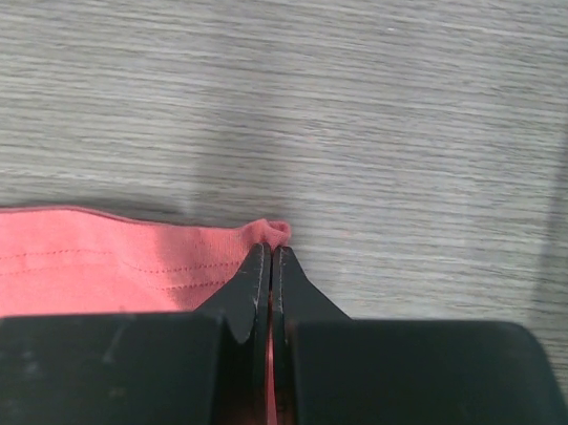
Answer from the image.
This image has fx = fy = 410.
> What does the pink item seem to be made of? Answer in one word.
Fabric
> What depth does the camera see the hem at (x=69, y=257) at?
147mm
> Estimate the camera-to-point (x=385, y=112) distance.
150mm
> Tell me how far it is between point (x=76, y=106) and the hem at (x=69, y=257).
54mm
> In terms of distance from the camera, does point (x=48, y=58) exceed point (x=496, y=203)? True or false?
false
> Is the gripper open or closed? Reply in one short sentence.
The gripper is closed, with its two fingertips meeting.
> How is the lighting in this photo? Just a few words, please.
Fairly even, with soft shadows
